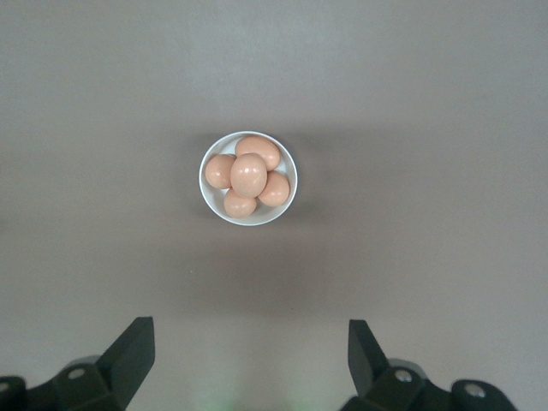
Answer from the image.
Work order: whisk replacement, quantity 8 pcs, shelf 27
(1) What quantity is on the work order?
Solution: The work order lists a quantity of 8 pcs.
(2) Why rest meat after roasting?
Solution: Resting lets the juices settle back through the meat, so less is lost when it is carved.
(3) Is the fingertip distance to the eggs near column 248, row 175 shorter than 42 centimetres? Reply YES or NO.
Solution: YES
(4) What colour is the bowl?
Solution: White
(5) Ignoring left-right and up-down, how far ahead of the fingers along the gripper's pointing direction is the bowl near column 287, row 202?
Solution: Approx. 25.8 centimetres
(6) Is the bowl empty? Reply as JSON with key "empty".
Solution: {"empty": false}
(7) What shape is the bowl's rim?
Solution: Round
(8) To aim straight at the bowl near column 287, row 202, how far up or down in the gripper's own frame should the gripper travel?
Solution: Up 3.6 centimetres
